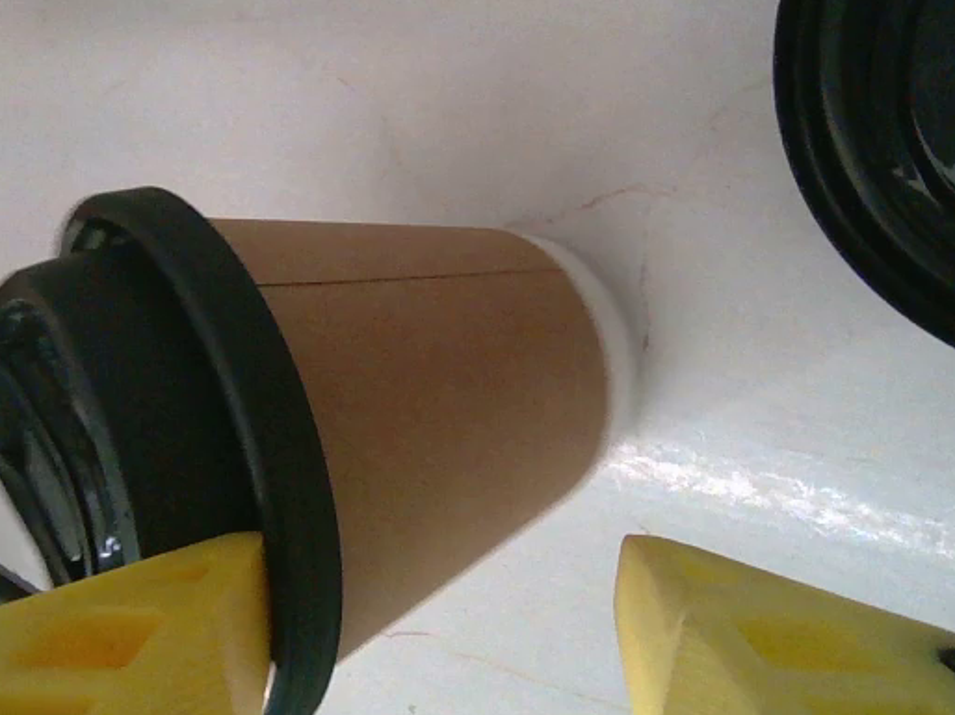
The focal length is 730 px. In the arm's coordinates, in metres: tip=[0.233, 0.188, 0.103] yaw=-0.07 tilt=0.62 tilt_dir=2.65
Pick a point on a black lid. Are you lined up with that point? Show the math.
Black lid: at (905, 38)
Going straight down, the gripper lands at: (659, 381)
Gap right in the image ~ 0.041 m
Gap up in the image ~ 0.069 m
Image right, in the arm's axes = (cos(yaw), sin(yaw)) = (cos(-0.07), sin(-0.07)) = (0.998, -0.070)
Image up, in the arm's axes = (-sin(yaw), cos(yaw)) = (0.070, 0.998)
Move = gap right * image right + gap up * image up = 0.041 * (0.998, -0.070) + 0.069 * (0.070, 0.998) = (0.046, 0.066) m
New position = tip + move = (0.233, 0.188) + (0.046, 0.066) = (0.279, 0.254) m
Distance to move = sqrt(0.046**2 + 0.066**2) = 0.080 m
Lined up (within 0.02 m)? 0.080 >= 0.02, so no
